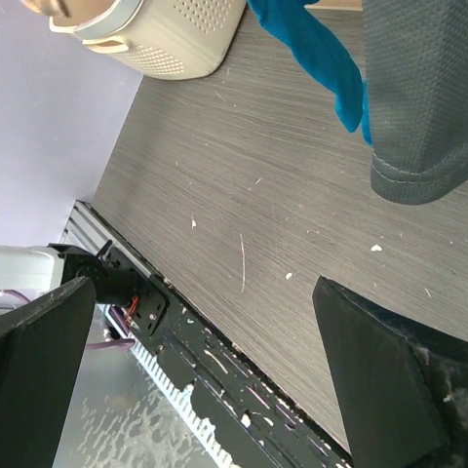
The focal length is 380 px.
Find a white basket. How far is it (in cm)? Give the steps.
Pixel: (171, 39)
Opposite edges: (82, 39), (231, 39)
Apparent size = 231 - 82 = 149 px
Actual size ~ 22.6 cm
Distance from the camera = focal length * actual size / apparent size = 380 * 22.6 / 149 = 57.6 cm
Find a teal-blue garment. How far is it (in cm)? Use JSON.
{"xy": [316, 48], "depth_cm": 17.6}
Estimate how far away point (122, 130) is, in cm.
79.5
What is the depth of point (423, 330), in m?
0.09
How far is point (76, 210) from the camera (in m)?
0.87
